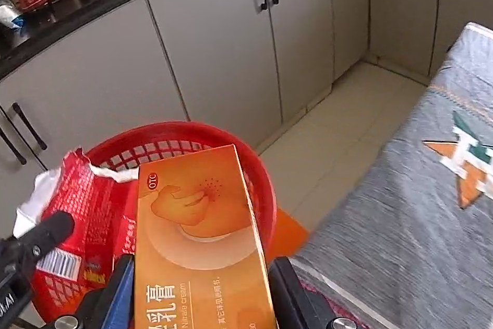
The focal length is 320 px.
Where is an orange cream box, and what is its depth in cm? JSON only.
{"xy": [206, 326], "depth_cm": 9.2}
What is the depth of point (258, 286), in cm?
10.0
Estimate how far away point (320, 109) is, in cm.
131.3
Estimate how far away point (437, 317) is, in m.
0.14
